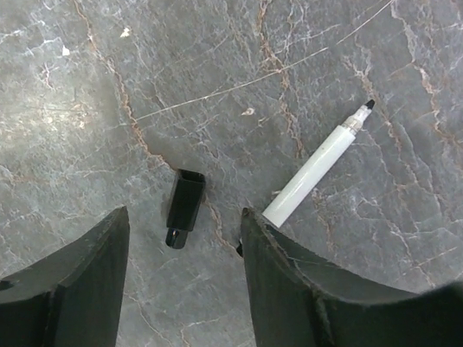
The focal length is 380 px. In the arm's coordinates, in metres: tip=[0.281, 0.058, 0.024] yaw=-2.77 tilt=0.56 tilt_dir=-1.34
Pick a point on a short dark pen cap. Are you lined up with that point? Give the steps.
Short dark pen cap: pixel (189, 184)
Where the gripper would land: (184, 208)
Offset right in the picture: about 0.003 m
Offset up in the picture: about 0.011 m
Picture right, in the arm's axes = (cos(yaw), sin(yaw)) = (cos(-2.77), sin(-2.77)) = (-0.932, -0.363)
Picture up, in the arm's axes = (-sin(yaw), cos(yaw)) = (0.363, -0.932)
Move = offset right * picture right + offset up * picture up = 0.003 * (-0.932, -0.363) + 0.011 * (0.363, -0.932) = (0.001, -0.011) m
New position = tip + move = (0.281, 0.058) + (0.001, -0.011) = (0.282, 0.047) m
Distance to move = sqrt(0.001^2 + (-0.011)^2) = 0.011 m
Lined up (within 0.02 m)? 0.011 < 0.02, so yes
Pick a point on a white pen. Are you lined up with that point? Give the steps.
White pen: pixel (340, 139)
Where the gripper would land: (184, 208)
Offset right in the picture: about 0.066 m
Offset up in the picture: about 0.028 m
Picture right, in the arm's axes = (cos(yaw), sin(yaw)) = (cos(-2.77), sin(-2.77)) = (-0.932, -0.363)
Picture up, in the arm's axes = (-sin(yaw), cos(yaw)) = (0.363, -0.932)
Move = offset right * picture right + offset up * picture up = 0.066 * (-0.932, -0.363) + 0.028 * (0.363, -0.932) = (-0.051, -0.050) m
New position = tip + move = (0.281, 0.058) + (-0.051, -0.050) = (0.230, 0.008) m
Distance to move = sqrt((-0.051)^2 + (-0.050)^2) = 0.071 m
Lined up (within 0.02 m)? 0.071 >= 0.02, so no
